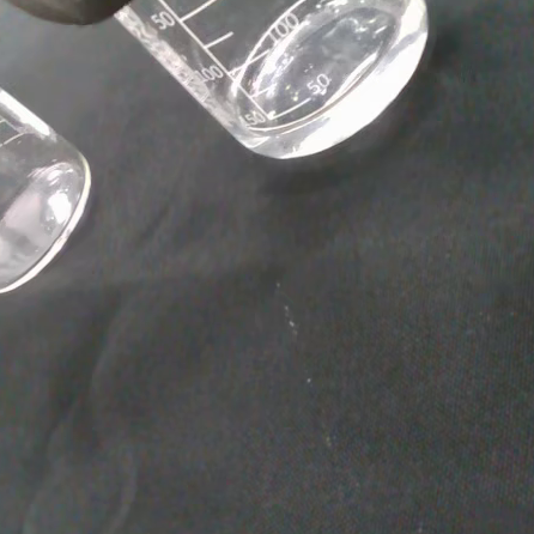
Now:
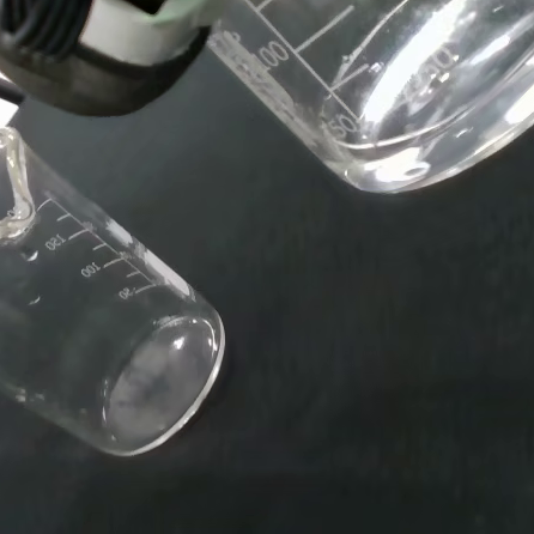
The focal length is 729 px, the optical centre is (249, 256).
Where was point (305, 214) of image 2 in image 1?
hidden
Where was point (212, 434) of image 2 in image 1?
[74, 260]
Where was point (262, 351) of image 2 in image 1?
[122, 184]
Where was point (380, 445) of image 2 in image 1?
[211, 244]
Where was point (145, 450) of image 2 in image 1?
[15, 286]
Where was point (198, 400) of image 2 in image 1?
[64, 235]
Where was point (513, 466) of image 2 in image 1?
[312, 239]
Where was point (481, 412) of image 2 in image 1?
[294, 201]
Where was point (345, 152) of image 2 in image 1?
moved
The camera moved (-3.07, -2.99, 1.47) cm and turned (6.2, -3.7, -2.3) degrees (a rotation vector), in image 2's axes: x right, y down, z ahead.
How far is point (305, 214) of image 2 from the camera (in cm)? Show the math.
Match in image 1: hidden, so can't triangulate
Estimated depth ≈ 27.1 cm
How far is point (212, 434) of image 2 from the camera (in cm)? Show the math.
Match in image 1: (74, 260)
Lens distortion: small
Without the rotation = (74, 260) rotated by (-6.2, 3.7, 2.3) degrees = (121, 333)
Disparity in y = 333 - 434 = -101 px
Pixels from centre = 333 - 256 = 77 px
Depth = (focal length × move down - pixels from centre × move ahead) / disparity = (729 × (-2.99) - 77 × 1.47) / (-101) = (-2179.71 - 113.19) / (-101) = -2292.9 / (-101) = 22.7 cm
